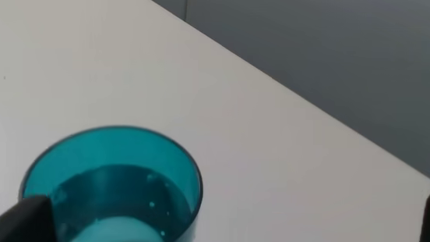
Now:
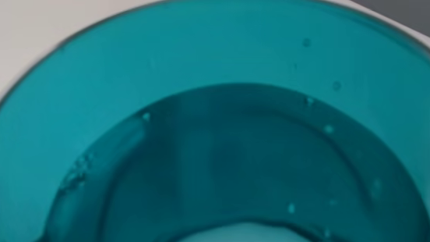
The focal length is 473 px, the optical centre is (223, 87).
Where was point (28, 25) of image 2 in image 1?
out of view
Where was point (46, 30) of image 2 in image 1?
out of view
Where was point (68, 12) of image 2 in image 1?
out of view
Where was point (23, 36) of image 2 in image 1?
out of view
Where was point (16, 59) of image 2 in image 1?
out of view
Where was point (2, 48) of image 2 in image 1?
out of view
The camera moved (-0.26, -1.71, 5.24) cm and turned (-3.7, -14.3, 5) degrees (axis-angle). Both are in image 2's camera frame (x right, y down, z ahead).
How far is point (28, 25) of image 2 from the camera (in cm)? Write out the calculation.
Match in image 1: out of view, so can't triangulate
Depth by eye ≈ 38.8 cm
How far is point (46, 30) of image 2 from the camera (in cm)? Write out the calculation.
Match in image 1: out of view, so can't triangulate
Depth by eye ≈ 37.9 cm
